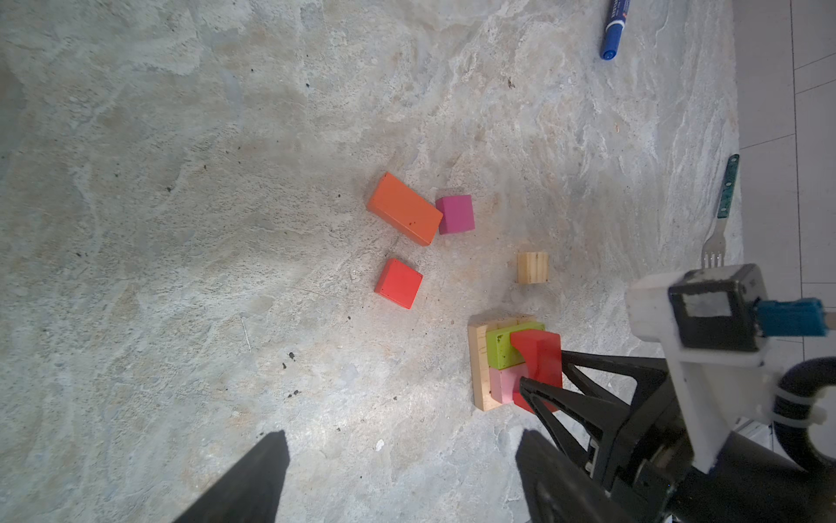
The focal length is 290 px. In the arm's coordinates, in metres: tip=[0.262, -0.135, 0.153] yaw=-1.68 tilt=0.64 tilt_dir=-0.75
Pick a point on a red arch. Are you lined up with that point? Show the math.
Red arch: pixel (540, 358)
Spot straight below the gripper: (323, 356)
Offset right in the image ≈ 0.164 m
Offset up in the image ≈ -0.005 m
Image right, in the arm's axes = (cos(yaw), sin(yaw)) = (cos(-1.68), sin(-1.68)) = (-0.109, -0.994)
Image up, in the arm's axes = (-sin(yaw), cos(yaw)) = (0.994, -0.109)
Move = offset right × image right + offset up × image up = 0.164 × (-0.109, -0.994) + (-0.005) × (0.994, -0.109) = (-0.023, -0.162) m
Target = tip + move = (0.262, -0.135) + (-0.023, -0.162) = (0.239, -0.297) m
Length of the move = √((-0.023)² + (-0.162)²) = 0.164 m
Lined up (within 0.02 m)? 0.164 ≥ 0.02, so no
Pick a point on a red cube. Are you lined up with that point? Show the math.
Red cube: pixel (397, 282)
Spot straight below the gripper: (323, 356)
Offset right in the image ≈ 0.056 m
Offset up in the image ≈ 0.053 m
Image right, in the arm's axes = (cos(yaw), sin(yaw)) = (cos(-1.68), sin(-1.68)) = (-0.109, -0.994)
Image up, in the arm's axes = (-sin(yaw), cos(yaw)) = (0.994, -0.109)
Move = offset right × image right + offset up × image up = 0.056 × (-0.109, -0.994) + 0.053 × (0.994, -0.109) = (0.047, -0.061) m
Target = tip + move = (0.262, -0.135) + (0.047, -0.061) = (0.309, -0.196) m
Length of the move = √(0.047² + (-0.061)²) = 0.077 m
Lined up (within 0.02 m)? 0.077 ≥ 0.02, so no
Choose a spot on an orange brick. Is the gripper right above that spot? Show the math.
Orange brick: pixel (404, 209)
Spot straight below the gripper: (323, 356)
Offset right in the image ≈ 0.061 m
Offset up in the image ≈ 0.109 m
Image right, in the arm's axes = (cos(yaw), sin(yaw)) = (cos(-1.68), sin(-1.68)) = (-0.109, -0.994)
Image up, in the arm's axes = (-sin(yaw), cos(yaw)) = (0.994, -0.109)
Move = offset right × image right + offset up × image up = 0.061 × (-0.109, -0.994) + 0.109 × (0.994, -0.109) = (0.102, -0.073) m
Target = tip + move = (0.262, -0.135) + (0.102, -0.073) = (0.364, -0.208) m
Length of the move = √(0.102² + (-0.073)²) = 0.125 m
Lined up (within 0.02 m)? 0.125 ≥ 0.02, so no
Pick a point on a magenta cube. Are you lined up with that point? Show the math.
Magenta cube: pixel (456, 214)
Spot straight below the gripper: (323, 356)
Offset right in the image ≈ 0.113 m
Offset up in the image ≈ 0.110 m
Image right, in the arm's axes = (cos(yaw), sin(yaw)) = (cos(-1.68), sin(-1.68)) = (-0.109, -0.994)
Image up, in the arm's axes = (-sin(yaw), cos(yaw)) = (0.994, -0.109)
Move = offset right × image right + offset up × image up = 0.113 × (-0.109, -0.994) + 0.110 × (0.994, -0.109) = (0.097, -0.124) m
Target = tip + move = (0.262, -0.135) + (0.097, -0.124) = (0.359, -0.259) m
Length of the move = √(0.097² + (-0.124)²) = 0.157 m
Lined up (within 0.02 m)? 0.157 ≥ 0.02, so no
